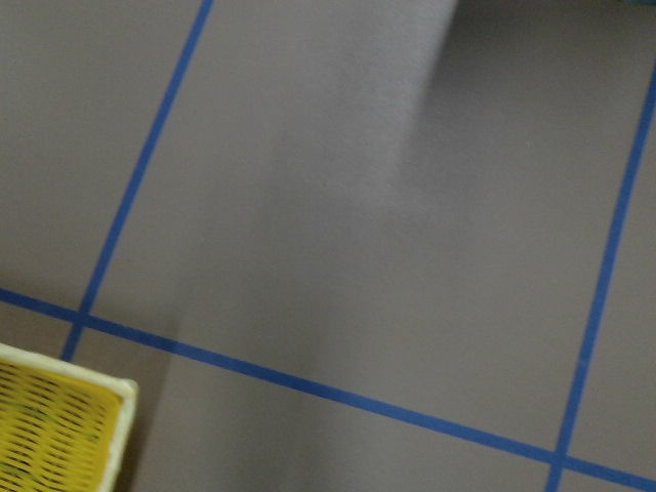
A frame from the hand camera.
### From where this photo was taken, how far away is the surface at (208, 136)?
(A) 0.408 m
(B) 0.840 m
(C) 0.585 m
(A) 0.408 m

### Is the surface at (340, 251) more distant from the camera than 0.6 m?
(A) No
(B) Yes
(A) No

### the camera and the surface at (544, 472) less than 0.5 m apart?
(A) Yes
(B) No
(A) Yes

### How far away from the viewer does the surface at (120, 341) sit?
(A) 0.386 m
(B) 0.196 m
(A) 0.386 m

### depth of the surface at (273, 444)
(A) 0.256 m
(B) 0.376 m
(B) 0.376 m

